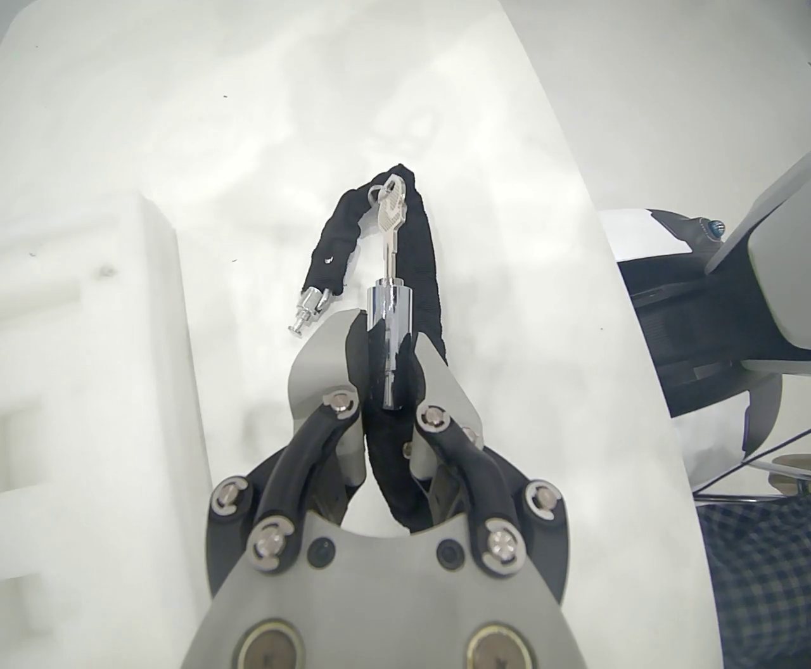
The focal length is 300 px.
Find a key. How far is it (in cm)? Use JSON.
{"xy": [393, 194], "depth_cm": 13.1}
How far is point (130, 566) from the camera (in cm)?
14.1
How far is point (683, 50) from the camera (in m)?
1.572
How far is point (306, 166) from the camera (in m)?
0.260
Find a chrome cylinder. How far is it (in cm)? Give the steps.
Position in the image: (387, 298)
Opposite edges: (389, 279), (389, 409)
Span in pixels = 409 - 279 = 130 px
Actual span: about 5.2 cm
Depth = focal length * actual span / span in pixels = 300 * 5.2 / 130 = 12.0 cm
